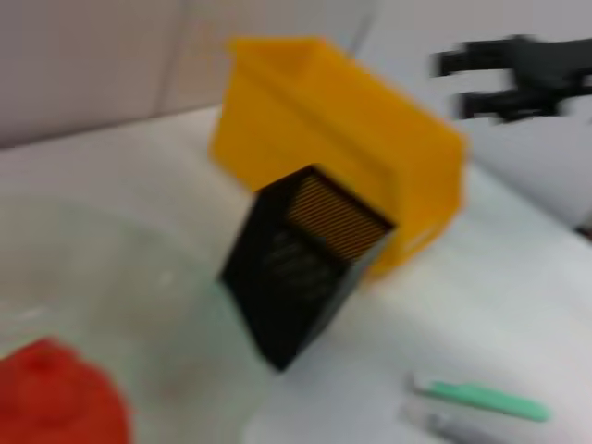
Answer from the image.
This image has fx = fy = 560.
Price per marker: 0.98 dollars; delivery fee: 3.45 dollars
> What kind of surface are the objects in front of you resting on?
A white, flat surface
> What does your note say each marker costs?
Each marker costs 0.98 dollars.
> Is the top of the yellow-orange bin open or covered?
The top of the yellow-orange bin is open.
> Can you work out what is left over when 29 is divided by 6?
A remainder of 5
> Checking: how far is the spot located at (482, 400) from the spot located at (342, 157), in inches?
8
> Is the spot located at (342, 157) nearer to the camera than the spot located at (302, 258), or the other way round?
spot located at (302, 258)
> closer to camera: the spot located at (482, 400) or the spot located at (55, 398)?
spot located at (55, 398)
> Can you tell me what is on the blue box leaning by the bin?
The box by the bin is black rather than blue, and it has an orange-brown patch on it.
